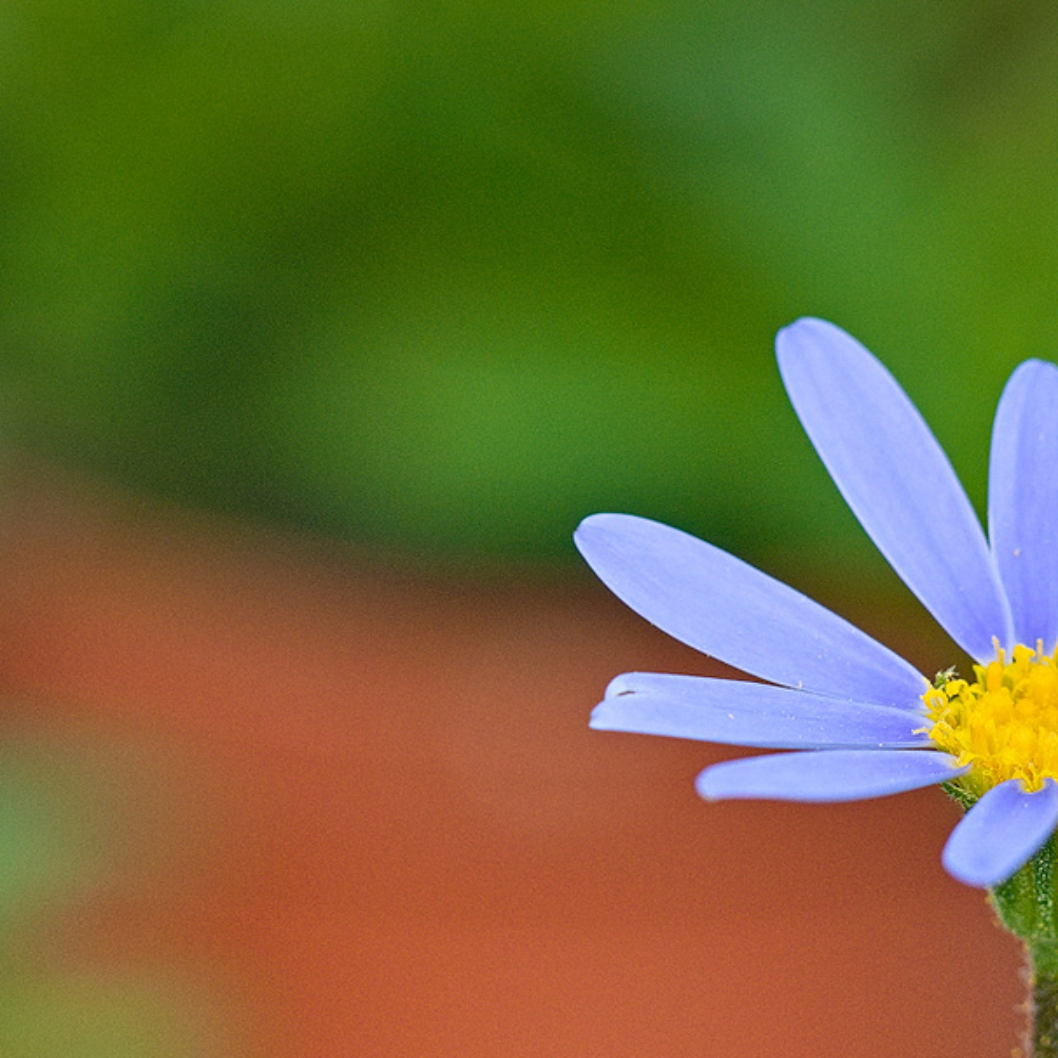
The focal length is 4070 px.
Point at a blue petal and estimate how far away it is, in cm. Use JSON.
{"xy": [739, 613], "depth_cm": 14.7}
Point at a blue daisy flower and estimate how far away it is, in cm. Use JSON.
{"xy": [1051, 620], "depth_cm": 15.2}
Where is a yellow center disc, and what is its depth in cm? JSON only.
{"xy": [1048, 721], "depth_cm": 14.7}
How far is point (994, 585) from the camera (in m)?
0.154
